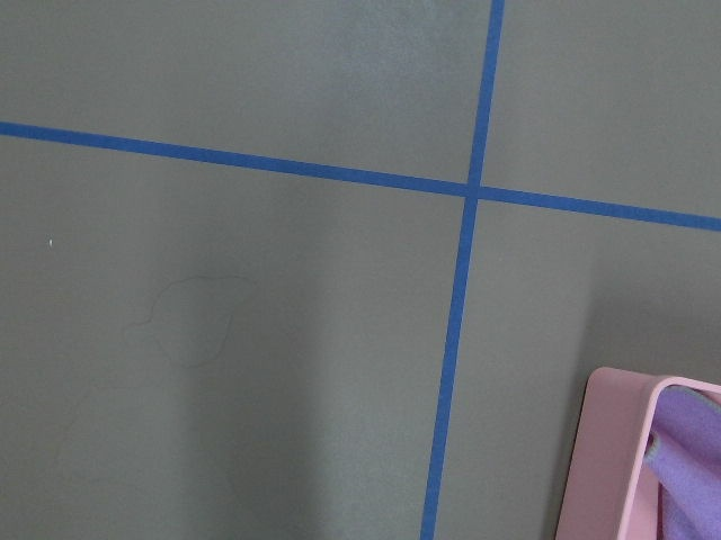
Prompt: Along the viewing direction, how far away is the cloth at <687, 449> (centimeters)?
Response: 37.5

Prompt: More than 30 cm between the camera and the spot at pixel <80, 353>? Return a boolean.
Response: True

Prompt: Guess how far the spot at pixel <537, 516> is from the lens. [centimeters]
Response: 38.8

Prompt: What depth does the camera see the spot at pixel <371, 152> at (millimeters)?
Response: 397

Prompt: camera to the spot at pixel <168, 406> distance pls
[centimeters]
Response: 39.1

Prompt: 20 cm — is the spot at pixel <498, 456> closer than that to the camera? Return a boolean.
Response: False

